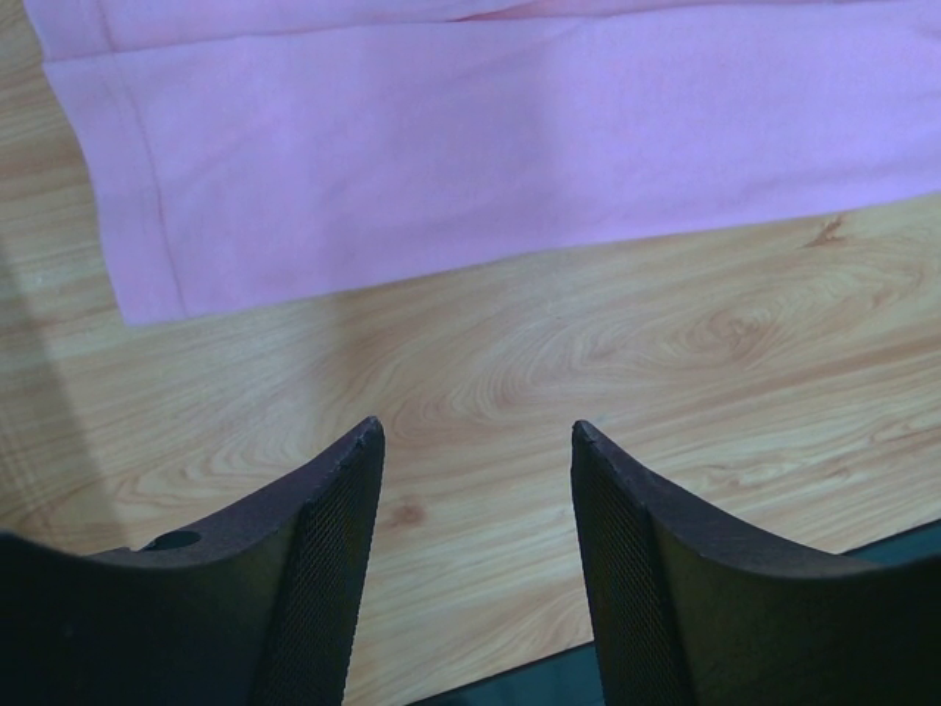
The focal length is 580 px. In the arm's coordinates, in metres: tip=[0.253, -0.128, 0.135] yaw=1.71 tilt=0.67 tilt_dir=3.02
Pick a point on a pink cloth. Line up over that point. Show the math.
Pink cloth: at (285, 147)
Where the gripper would land: (425, 342)
Gap right in the picture: about -0.058 m
Gap up in the picture: about 0.085 m
Picture right, in the arm's axes = (cos(yaw), sin(yaw)) = (cos(1.71), sin(1.71)) = (-0.139, 0.990)
Picture up, in the arm's axes = (-sin(yaw), cos(yaw)) = (-0.990, -0.139)
Move = gap right * picture right + gap up * picture up = -0.058 * (-0.139, 0.990) + 0.085 * (-0.990, -0.139) = (-0.076, -0.069) m
Target = tip + move = (0.253, -0.128) + (-0.076, -0.069) = (0.177, -0.197) m
Length of the move = sqrt((-0.076)^2 + (-0.069)^2) = 0.103 m
Lined up before the move (within 0.02 m)? 0.103 >= 0.02, so no
